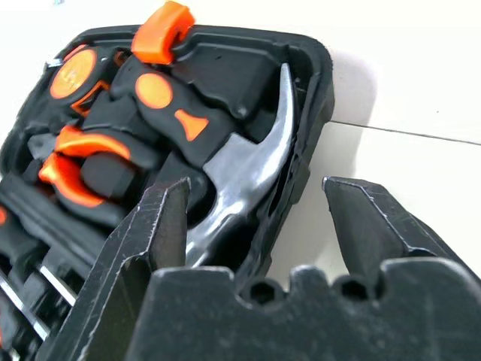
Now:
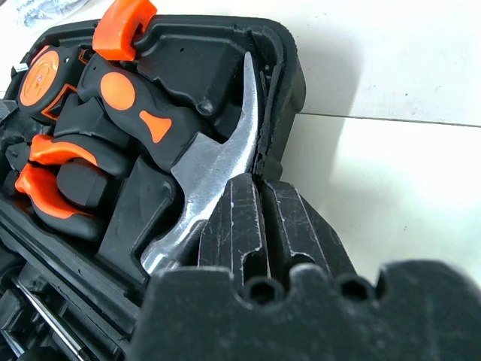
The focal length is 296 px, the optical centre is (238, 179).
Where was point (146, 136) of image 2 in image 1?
[180, 134]
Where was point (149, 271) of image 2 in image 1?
hidden
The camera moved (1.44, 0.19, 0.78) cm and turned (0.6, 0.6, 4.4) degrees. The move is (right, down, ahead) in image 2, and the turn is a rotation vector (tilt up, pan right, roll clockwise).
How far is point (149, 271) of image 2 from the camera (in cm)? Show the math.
In image 1: hidden, so can't triangulate
Depth ≈ 12.4 cm
